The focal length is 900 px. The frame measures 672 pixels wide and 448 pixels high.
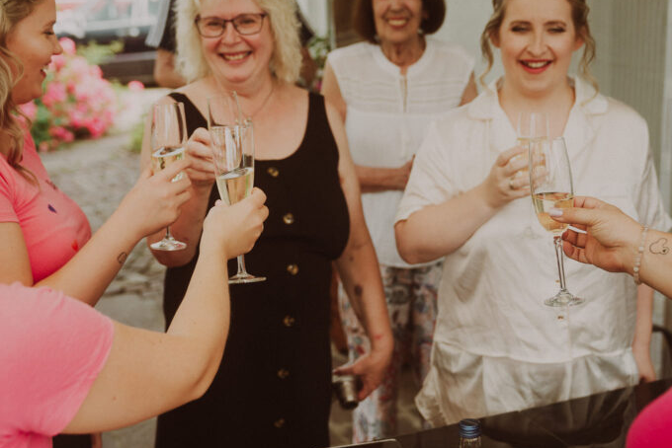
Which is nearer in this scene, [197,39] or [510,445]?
[510,445]

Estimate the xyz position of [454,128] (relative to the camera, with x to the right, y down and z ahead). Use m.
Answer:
(0.34, -0.28, 2.61)

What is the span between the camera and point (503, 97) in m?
2.62

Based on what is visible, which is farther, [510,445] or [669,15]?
[669,15]

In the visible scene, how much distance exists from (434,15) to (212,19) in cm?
152

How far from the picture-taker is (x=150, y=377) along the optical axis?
4.36 feet

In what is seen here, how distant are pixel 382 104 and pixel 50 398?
263 centimetres

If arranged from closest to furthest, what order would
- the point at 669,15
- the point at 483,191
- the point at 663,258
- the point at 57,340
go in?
the point at 57,340 < the point at 663,258 < the point at 483,191 < the point at 669,15

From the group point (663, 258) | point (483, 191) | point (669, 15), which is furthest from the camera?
point (669, 15)

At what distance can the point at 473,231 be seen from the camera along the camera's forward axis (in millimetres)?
2390

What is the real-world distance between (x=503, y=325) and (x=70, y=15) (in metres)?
13.7

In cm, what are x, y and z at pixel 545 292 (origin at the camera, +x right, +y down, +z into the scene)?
(55, 18, 243)

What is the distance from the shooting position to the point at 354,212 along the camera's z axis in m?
2.66

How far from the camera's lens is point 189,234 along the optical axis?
2.40 metres

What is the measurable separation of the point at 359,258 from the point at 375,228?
3.00ft

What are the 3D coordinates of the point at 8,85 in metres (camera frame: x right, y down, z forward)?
(-0.75, -0.32, 1.99)

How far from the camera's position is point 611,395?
222 cm

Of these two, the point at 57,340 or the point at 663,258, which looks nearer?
the point at 57,340

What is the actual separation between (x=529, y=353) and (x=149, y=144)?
45.9 inches

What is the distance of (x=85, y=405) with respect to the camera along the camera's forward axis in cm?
126

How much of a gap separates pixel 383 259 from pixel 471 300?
1.02 metres

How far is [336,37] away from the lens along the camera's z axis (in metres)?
5.50

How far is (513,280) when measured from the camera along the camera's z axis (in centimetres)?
245
